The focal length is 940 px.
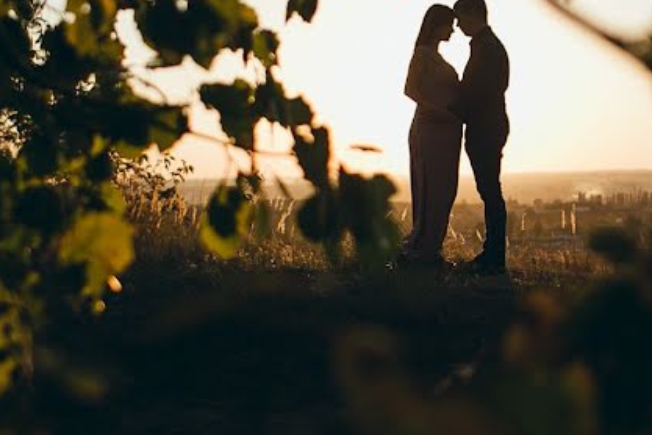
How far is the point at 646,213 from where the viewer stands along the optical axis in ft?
2.82

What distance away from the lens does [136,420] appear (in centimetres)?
386

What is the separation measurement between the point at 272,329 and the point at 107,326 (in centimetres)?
104

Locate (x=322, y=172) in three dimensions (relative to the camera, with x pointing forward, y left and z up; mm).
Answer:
(1569, 4, 74)

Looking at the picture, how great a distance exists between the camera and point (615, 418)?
61 centimetres

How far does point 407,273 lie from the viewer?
707cm

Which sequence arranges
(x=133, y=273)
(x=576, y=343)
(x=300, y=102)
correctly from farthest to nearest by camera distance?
(x=133, y=273) > (x=300, y=102) > (x=576, y=343)

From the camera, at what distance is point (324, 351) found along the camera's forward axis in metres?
4.64

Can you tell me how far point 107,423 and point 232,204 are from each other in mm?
2261

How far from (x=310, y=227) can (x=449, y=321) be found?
4.01 metres

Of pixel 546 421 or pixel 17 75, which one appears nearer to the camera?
pixel 546 421

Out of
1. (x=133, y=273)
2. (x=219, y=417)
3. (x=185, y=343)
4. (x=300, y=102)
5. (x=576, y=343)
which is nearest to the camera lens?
(x=576, y=343)

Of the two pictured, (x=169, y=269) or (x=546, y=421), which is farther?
(x=169, y=269)

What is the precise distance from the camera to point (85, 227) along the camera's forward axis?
1.76 meters

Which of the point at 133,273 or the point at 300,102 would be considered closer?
the point at 300,102

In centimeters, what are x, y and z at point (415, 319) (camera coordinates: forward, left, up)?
(555, -53, -60)

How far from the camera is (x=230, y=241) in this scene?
180cm

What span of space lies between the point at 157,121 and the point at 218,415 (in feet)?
7.75

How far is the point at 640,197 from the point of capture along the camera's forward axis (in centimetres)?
1744

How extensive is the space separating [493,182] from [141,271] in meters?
2.85

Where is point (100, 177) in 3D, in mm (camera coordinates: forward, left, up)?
(1974, 445, 83)

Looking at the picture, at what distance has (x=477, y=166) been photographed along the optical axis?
7.72 m

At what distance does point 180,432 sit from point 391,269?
380 centimetres
